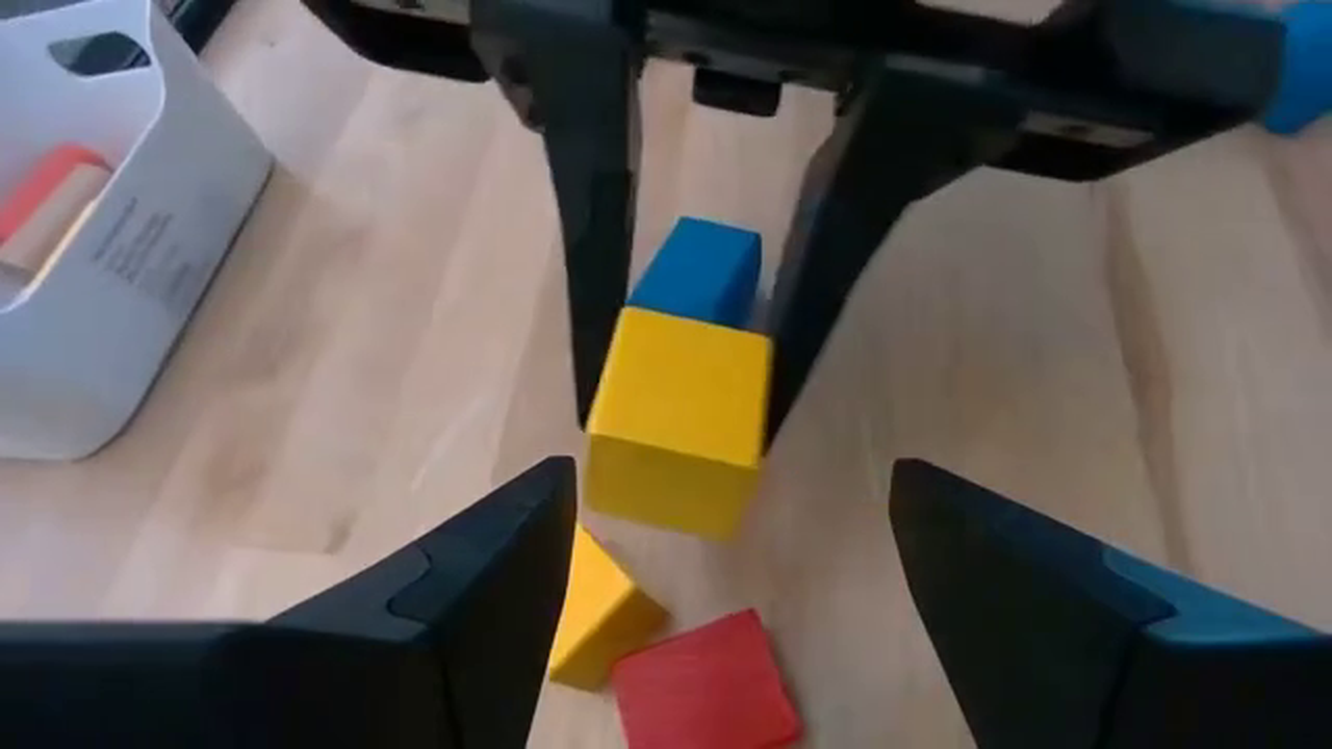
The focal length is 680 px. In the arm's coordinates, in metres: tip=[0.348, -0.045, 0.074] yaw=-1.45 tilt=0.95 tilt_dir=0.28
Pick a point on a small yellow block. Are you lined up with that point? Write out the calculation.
Small yellow block: pixel (598, 604)
Going straight down, the gripper lands at: (747, 538)
Gap right in the image ~ -0.039 m
Gap up in the image ~ -0.001 m
Image right, in the arm's axes = (cos(yaw), sin(yaw)) = (cos(-1.45), sin(-1.45)) = (0.121, -0.993)
Image up, in the arm's axes = (-sin(yaw), cos(yaw)) = (0.993, 0.121)
Move = gap right * image right + gap up * image up = -0.039 * (0.121, -0.993) + (-0.001) * (0.993, 0.121) = (-0.006, 0.039) m
Target = tip + move = (0.348, -0.045) + (-0.006, 0.039) = (0.342, -0.006) m
Distance to move = sqrt((-0.006)**2 + 0.039**2) = 0.039 m
Lined up (within 0.02 m)? 0.039 >= 0.02, so no
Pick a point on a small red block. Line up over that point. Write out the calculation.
Small red block: pixel (708, 677)
Going straight down, the gripper lands at: (747, 538)
Gap right in the image ~ -0.015 m
Gap up in the image ~ -0.017 m
Image right, in the arm's axes = (cos(yaw), sin(yaw)) = (cos(-1.45), sin(-1.45)) = (0.121, -0.993)
Image up, in the arm's axes = (-sin(yaw), cos(yaw)) = (0.993, 0.121)
Move = gap right * image right + gap up * image up = -0.015 * (0.121, -0.993) + (-0.017) * (0.993, 0.121) = (-0.019, 0.013) m
Target = tip + move = (0.348, -0.045) + (-0.019, 0.013) = (0.329, -0.032) m
Distance to move = sqrt((-0.019)**2 + 0.013**2) = 0.023 m
Lined up before the move (within 0.02 m)? 0.023 >= 0.02, so no
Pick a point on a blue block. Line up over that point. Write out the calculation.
Blue block: pixel (698, 271)
Going straight down, the gripper lands at: (747, 538)
Gap right in the image ~ -0.013 m
Gap up in the image ~ 0.098 m
Image right, in the arm's axes = (cos(yaw), sin(yaw)) = (cos(-1.45), sin(-1.45)) = (0.121, -0.993)
Image up, in the arm's axes = (-sin(yaw), cos(yaw)) = (0.993, 0.121)
Move = gap right * image right + gap up * image up = -0.013 * (0.121, -0.993) + 0.098 * (0.993, 0.121) = (0.096, 0.025) m
Target = tip + move = (0.348, -0.045) + (0.096, 0.025) = (0.444, -0.020) m
Distance to move = sqrt(0.096**2 + 0.025**2) = 0.099 m
Lined up before the move (within 0.02 m)? 0.099 >= 0.02, so no
